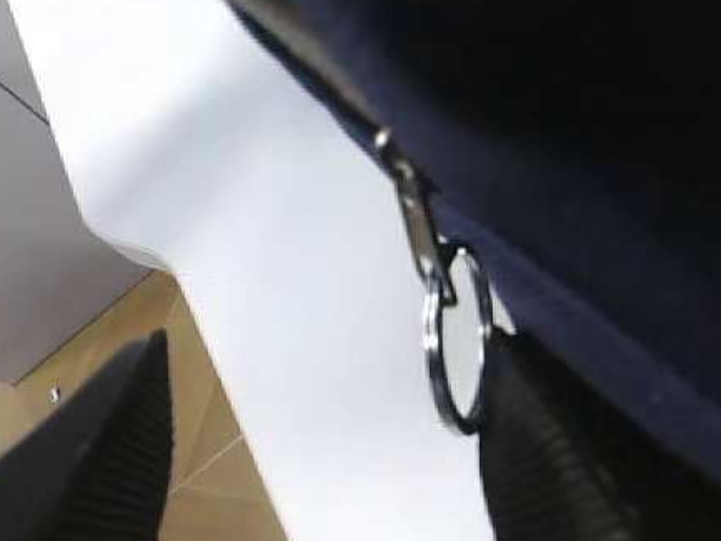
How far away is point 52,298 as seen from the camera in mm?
1441

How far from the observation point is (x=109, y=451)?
0.091 m

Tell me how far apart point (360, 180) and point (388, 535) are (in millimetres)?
120

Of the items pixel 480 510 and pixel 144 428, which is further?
pixel 480 510

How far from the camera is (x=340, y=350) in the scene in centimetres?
25.1

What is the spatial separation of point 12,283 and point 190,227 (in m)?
1.190

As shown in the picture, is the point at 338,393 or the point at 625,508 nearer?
the point at 625,508

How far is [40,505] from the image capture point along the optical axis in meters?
0.076

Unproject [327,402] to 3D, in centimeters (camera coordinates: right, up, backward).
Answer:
(-1.0, -3.9, -24.4)

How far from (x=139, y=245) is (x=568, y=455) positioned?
10.20 inches

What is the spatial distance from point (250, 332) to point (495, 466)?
16.6cm

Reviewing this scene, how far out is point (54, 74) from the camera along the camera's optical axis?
1.397 ft

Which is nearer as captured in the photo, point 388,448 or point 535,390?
point 535,390

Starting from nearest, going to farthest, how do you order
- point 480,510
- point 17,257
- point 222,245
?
point 480,510, point 222,245, point 17,257

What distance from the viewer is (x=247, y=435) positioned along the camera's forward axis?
252mm

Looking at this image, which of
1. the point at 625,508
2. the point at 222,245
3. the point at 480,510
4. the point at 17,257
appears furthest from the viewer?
the point at 17,257

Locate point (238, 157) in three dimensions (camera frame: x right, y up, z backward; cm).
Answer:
(-4.8, 4.5, -32.1)

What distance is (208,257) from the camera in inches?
11.76

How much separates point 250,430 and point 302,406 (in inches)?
0.72

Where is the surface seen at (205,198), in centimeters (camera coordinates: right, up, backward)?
(-6.1, 2.8, -31.7)

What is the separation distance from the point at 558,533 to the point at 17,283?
4.681 feet

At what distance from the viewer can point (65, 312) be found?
4.840 feet

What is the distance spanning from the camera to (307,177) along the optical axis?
297 millimetres
